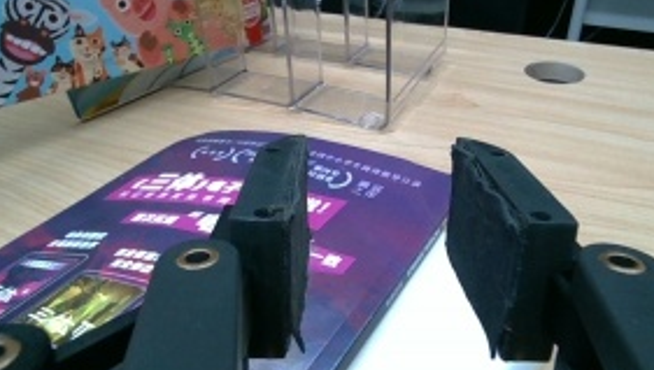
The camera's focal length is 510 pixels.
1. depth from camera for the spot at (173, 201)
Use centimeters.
Looks like 24.3cm.
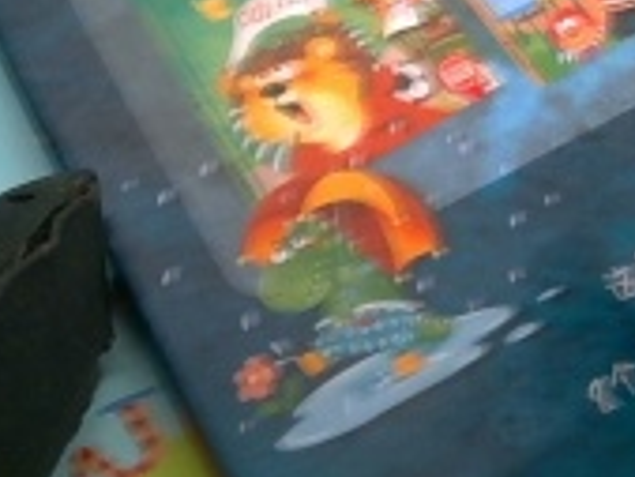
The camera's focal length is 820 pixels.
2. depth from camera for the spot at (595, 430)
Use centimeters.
Looks like 9.0cm.
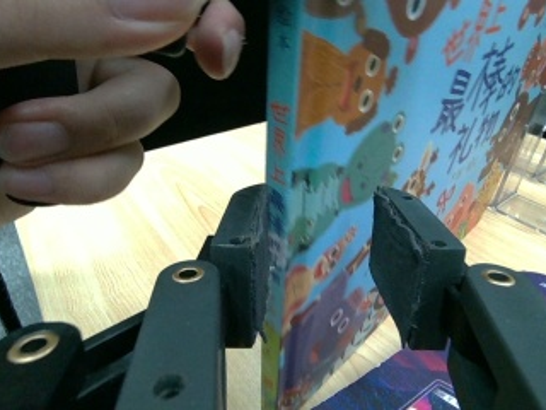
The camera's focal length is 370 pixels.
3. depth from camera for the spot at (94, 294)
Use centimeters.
Looks like 25.8cm.
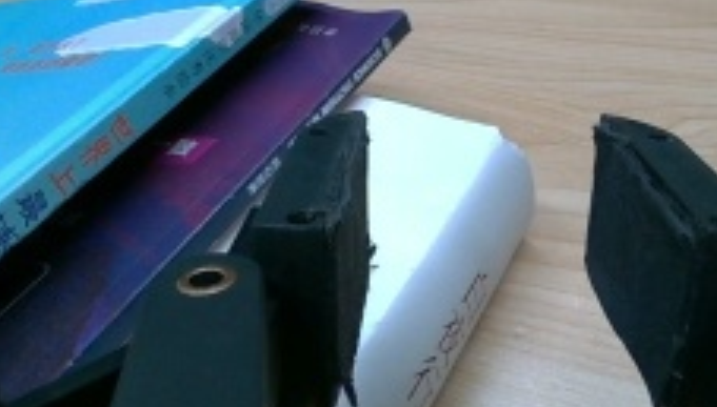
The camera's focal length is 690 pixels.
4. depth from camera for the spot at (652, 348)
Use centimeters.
Looks like 8.0cm.
